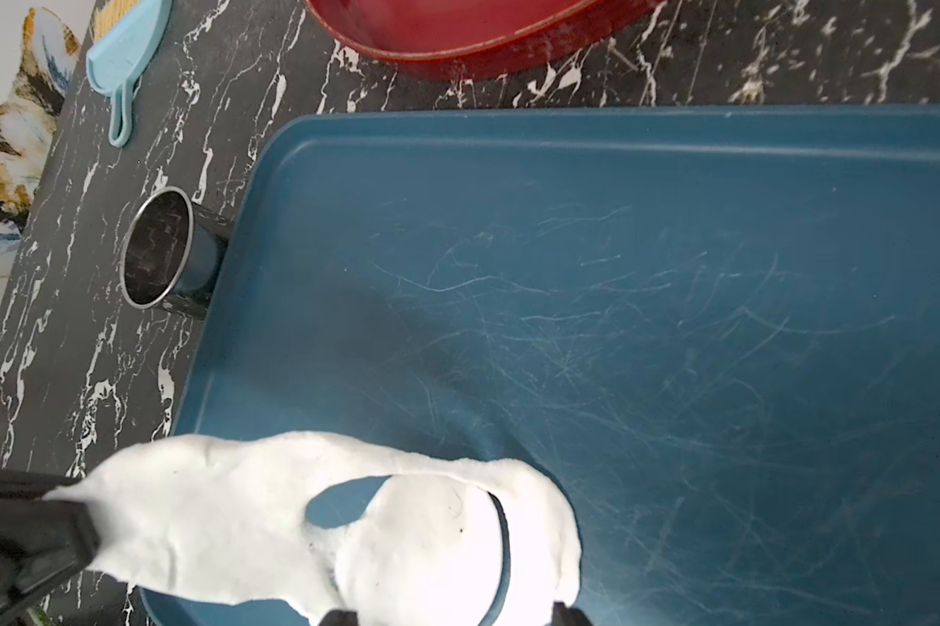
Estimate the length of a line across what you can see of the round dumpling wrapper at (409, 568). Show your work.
True span: about 6.0 cm
Edge pixels: (333, 568), (502, 568)
Apparent span = 502 - 333 = 169 px
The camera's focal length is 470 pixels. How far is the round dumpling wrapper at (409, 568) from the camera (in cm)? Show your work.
Distance = focal length * true span / apparent span = 470 * 6.0 / 169 = 16.7 cm
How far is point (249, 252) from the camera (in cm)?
28.2
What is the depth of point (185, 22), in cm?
38.3
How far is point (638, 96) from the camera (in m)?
0.185
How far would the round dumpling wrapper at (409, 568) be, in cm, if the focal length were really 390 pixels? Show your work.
Distance = focal length * true span / apparent span = 390 * 6.0 / 169 = 13.8 cm
